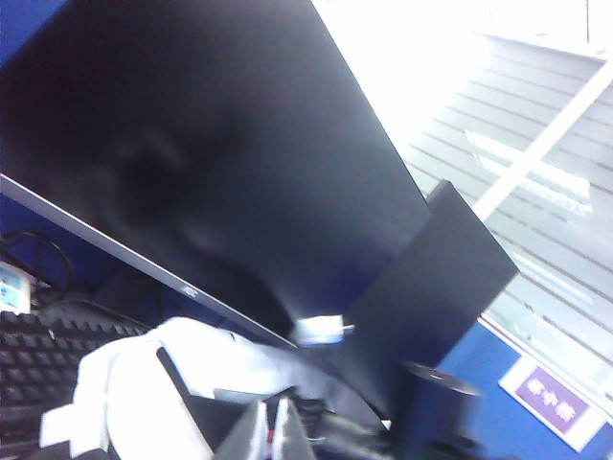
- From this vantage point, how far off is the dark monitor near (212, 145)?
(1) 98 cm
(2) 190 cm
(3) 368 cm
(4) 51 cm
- (4)
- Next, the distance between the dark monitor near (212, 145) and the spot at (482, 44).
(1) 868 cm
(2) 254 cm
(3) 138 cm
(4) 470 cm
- (3)
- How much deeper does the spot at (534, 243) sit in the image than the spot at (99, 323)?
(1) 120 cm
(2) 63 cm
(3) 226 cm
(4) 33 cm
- (2)
